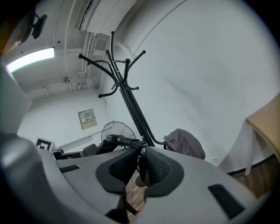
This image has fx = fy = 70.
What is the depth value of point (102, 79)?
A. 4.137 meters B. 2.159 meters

B.

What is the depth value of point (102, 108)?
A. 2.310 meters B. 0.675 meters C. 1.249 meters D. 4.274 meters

A.

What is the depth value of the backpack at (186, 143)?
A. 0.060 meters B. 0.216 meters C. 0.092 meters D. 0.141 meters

B.

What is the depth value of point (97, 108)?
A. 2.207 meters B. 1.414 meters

A.

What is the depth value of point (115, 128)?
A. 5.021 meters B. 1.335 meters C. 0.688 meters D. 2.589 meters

B.

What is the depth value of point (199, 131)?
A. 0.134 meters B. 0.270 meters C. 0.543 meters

C.

